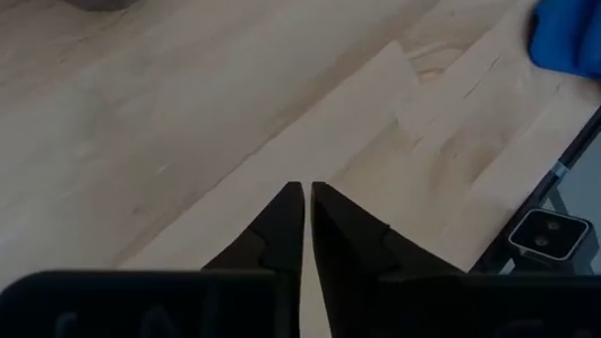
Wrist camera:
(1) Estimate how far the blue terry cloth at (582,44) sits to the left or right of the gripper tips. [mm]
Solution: Estimate: 277 millimeters to the right.
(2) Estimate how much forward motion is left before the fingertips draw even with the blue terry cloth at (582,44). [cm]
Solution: Something like 25.3 centimeters.
